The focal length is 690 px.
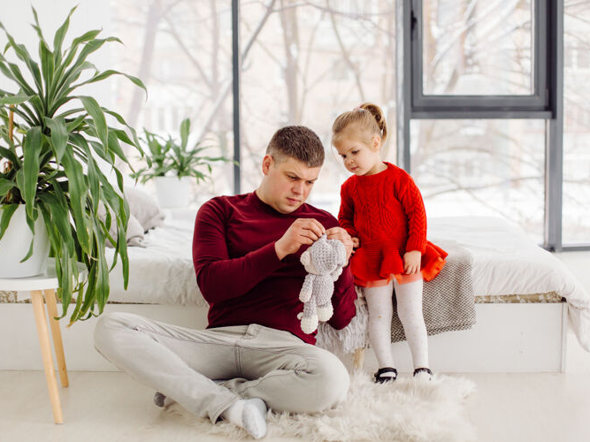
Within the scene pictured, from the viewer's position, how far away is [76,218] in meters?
1.88

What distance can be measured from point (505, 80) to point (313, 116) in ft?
4.82

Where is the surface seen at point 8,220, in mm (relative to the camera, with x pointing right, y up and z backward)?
(-791, 1, -1903)

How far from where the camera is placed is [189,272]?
7.84 feet

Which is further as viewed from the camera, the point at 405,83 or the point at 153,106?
the point at 153,106

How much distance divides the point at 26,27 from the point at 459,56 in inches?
109

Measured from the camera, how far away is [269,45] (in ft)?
17.4

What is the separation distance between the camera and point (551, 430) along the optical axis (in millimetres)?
1945

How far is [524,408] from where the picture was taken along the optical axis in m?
2.09

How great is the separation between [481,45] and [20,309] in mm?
3522

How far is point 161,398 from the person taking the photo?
2.04m

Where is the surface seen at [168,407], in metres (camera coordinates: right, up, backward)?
(-0.38, -0.56, -2.08)

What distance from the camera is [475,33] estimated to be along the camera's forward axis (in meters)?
4.67

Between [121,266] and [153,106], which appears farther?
[153,106]

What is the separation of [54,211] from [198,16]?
12.5ft

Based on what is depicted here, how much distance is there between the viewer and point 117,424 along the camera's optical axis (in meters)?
1.99

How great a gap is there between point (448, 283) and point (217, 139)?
3429 mm

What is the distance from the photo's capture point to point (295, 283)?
2.13 meters

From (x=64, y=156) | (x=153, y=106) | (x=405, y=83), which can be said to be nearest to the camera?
(x=64, y=156)

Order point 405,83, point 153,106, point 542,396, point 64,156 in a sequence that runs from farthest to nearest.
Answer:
point 153,106 → point 405,83 → point 542,396 → point 64,156

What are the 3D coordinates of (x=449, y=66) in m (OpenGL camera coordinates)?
(1.05, 1.04, -4.67)

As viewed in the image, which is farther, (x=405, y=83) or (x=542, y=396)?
(x=405, y=83)

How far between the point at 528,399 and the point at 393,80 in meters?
3.57
